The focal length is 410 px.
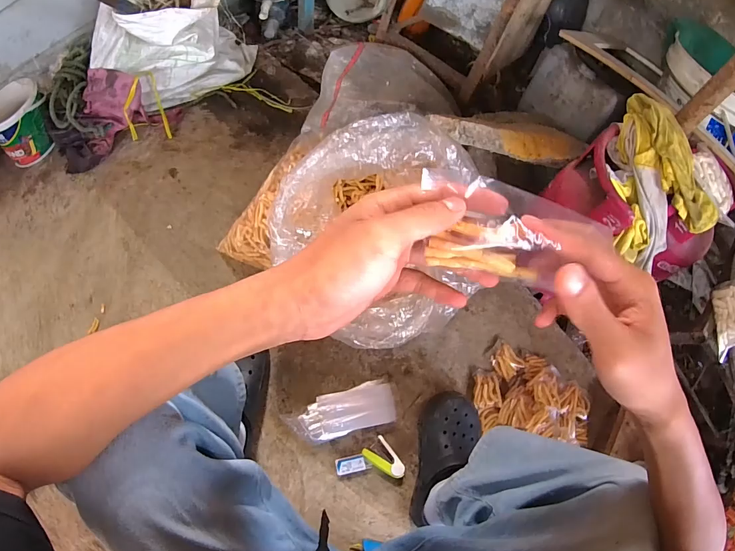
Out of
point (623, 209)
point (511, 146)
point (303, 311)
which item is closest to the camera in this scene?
point (303, 311)

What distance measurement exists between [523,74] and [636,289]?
4.445ft

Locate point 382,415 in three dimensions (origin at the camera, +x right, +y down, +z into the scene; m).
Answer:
(0.029, 0.257, 0.723)

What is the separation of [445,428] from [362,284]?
0.571 m

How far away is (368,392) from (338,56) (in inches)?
28.68

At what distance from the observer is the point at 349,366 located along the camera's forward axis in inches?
30.54

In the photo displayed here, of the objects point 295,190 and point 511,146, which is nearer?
point 295,190

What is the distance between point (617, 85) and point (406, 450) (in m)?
1.037

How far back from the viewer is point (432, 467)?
0.660m

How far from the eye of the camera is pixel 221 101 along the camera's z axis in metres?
0.960

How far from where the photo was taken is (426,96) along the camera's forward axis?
856 millimetres

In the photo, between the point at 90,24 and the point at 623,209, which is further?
the point at 90,24

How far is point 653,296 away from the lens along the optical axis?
197 millimetres

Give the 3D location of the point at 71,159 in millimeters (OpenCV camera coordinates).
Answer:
(-744, -306, 810)

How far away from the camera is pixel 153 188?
2.766ft

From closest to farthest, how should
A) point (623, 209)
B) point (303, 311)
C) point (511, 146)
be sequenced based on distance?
point (303, 311) < point (623, 209) < point (511, 146)

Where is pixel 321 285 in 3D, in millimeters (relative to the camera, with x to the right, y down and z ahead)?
(-23, 5, 208)

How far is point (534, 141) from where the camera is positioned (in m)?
0.732

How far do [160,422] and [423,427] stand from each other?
58.5 centimetres

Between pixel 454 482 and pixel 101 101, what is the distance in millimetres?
1101

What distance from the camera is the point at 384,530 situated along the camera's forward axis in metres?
0.663

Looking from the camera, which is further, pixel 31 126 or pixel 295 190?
pixel 31 126

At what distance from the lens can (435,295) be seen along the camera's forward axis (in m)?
0.281
